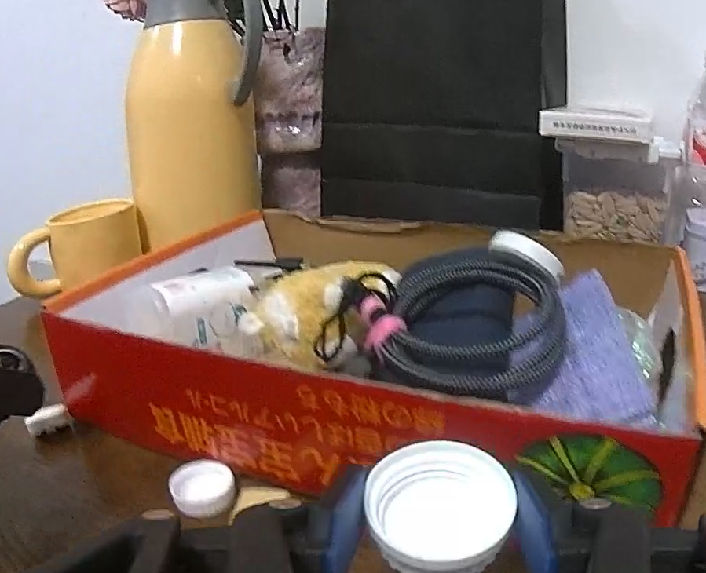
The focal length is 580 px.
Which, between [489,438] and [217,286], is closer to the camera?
[489,438]

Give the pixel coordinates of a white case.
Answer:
[49,420]

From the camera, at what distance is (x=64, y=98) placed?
3.494 ft

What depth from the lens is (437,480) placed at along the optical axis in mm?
130

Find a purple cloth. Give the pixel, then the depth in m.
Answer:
(591, 353), 0.244 m

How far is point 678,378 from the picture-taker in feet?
0.715

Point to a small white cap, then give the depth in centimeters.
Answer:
(200, 488), 24.6 centimeters

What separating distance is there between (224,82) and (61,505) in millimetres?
423

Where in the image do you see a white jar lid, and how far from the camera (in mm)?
(440, 518), 122 mm

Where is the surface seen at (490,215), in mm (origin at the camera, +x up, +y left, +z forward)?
(71, -134, 566)

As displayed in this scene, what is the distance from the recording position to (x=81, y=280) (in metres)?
0.521

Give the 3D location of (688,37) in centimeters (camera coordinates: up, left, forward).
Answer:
(27.5, -34.1, 50.8)

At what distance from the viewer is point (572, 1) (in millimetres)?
561

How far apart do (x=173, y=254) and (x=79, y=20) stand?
2.896 feet

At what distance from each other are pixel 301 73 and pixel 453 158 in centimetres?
20.8

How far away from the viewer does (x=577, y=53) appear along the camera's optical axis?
578 mm

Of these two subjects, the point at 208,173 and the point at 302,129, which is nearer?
the point at 208,173

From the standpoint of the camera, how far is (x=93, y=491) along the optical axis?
25.9 cm

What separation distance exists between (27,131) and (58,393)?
42.72 inches

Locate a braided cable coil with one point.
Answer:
(477, 314)

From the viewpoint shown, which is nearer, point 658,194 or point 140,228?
point 658,194

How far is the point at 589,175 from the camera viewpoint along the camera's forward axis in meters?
0.503
